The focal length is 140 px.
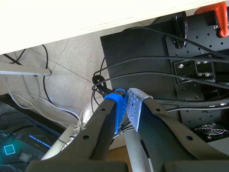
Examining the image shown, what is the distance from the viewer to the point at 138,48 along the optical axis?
0.35m

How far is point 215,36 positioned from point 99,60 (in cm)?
61.7

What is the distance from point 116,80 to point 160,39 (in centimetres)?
14.9

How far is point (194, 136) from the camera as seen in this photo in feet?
0.21

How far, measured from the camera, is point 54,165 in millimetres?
42

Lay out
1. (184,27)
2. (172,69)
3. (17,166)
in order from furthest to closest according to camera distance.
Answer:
1. (17,166)
2. (172,69)
3. (184,27)

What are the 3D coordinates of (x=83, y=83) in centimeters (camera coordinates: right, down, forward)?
(-19.1, -1.5, 86.9)

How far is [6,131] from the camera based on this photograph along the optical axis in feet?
2.26

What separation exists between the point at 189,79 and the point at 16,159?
31.26 inches

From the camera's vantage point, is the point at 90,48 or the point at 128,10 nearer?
the point at 128,10

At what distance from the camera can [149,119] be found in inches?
3.45

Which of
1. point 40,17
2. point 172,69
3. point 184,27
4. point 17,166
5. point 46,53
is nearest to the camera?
point 40,17

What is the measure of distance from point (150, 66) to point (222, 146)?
239 mm

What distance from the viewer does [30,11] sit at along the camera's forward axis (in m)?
0.12

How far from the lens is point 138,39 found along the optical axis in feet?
1.15

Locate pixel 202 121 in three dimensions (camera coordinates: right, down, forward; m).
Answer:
(0.231, 0.093, 0.365)

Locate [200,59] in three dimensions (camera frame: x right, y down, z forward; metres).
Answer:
(0.195, -0.060, 0.315)

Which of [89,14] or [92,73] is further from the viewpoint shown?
[92,73]

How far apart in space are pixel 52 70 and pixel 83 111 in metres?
0.32

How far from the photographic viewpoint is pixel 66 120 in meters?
0.88

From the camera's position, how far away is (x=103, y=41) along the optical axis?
1.148 feet

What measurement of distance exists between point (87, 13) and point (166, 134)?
116mm

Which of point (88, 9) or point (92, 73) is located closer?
point (88, 9)
